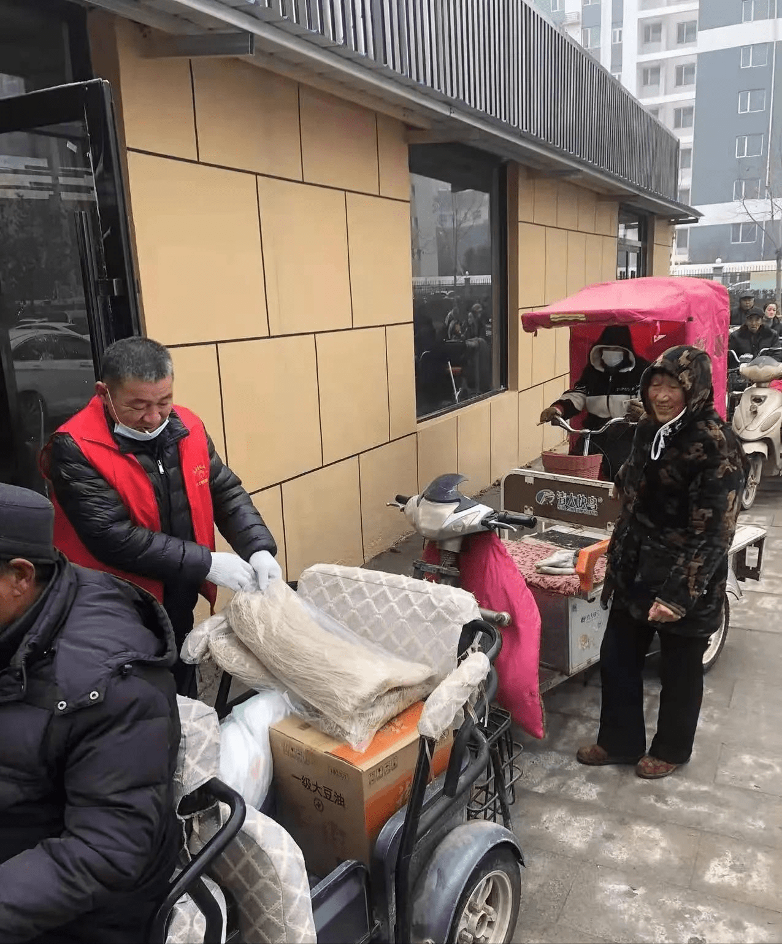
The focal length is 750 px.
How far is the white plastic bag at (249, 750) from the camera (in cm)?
203.9
